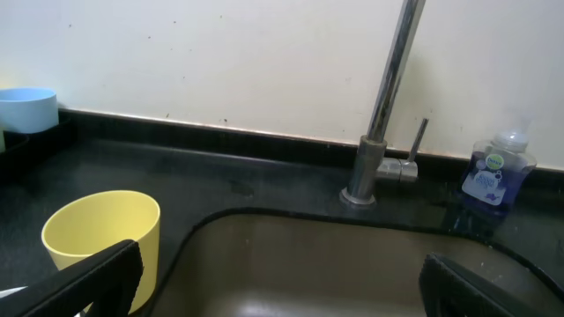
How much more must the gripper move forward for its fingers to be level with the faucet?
around 27.8 centimeters
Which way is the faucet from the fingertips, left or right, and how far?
right by 12.5 centimeters
